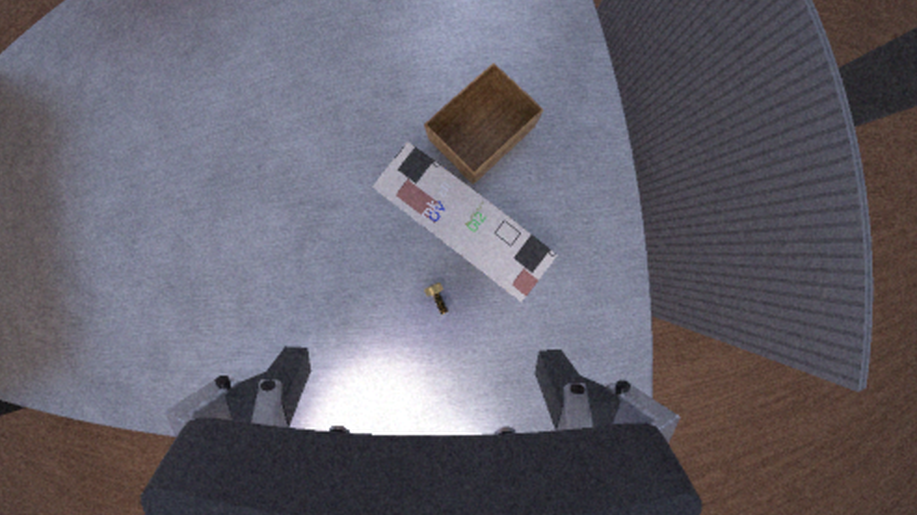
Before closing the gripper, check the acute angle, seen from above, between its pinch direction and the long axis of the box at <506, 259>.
37°
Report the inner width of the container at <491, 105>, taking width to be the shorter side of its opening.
6.6 centimetres
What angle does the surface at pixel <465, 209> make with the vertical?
90°
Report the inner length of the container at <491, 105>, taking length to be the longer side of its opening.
9.2 centimetres
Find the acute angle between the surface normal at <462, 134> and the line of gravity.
0°
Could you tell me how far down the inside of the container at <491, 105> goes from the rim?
5.7 centimetres
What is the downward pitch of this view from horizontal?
89°
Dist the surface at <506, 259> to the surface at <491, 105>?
17.3 centimetres
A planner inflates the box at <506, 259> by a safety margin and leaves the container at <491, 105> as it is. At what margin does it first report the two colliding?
0.7 centimetres
